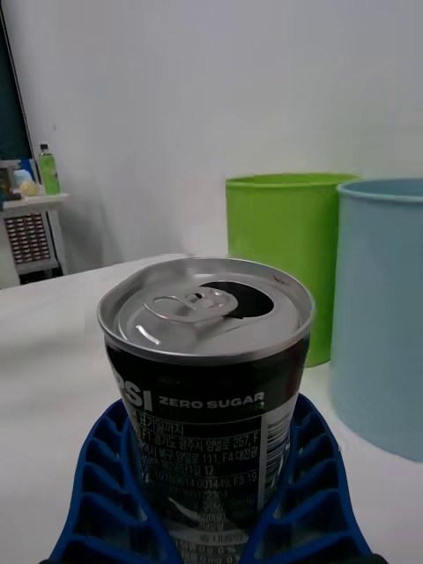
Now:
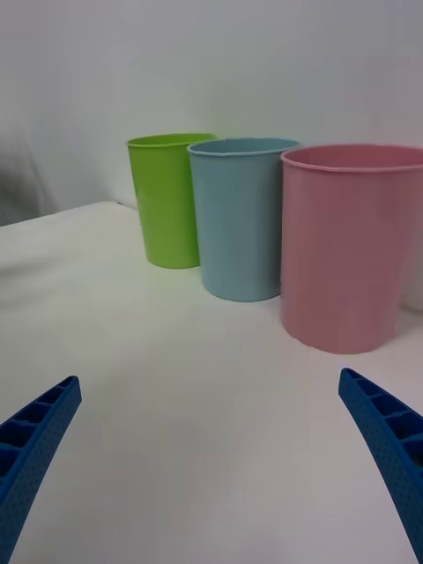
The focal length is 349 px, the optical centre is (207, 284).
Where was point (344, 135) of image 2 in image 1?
out of view
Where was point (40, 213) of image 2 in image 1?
[103, 260]
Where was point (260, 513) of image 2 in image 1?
out of view
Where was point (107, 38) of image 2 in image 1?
[198, 65]
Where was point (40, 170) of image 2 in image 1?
[109, 216]
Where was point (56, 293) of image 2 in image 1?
[106, 395]
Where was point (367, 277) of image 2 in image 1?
out of view
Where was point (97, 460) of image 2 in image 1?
out of view
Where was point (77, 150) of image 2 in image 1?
[150, 195]
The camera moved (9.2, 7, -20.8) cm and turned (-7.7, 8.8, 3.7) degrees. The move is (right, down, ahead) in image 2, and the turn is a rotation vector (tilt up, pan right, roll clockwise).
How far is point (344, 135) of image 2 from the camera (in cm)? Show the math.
In image 1: out of view, so can't triangulate
Depth ≈ 47.8 cm
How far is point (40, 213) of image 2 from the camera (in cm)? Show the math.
In image 1: (103, 260)
Lens distortion: small
With the camera's turn undone = (103, 260) rotated by (7.7, -8.8, -3.7) degrees = (36, 218)
Shift in y = 218 - 213 = 5 px, too small to triangulate
Depth ≈ 180.6 cm
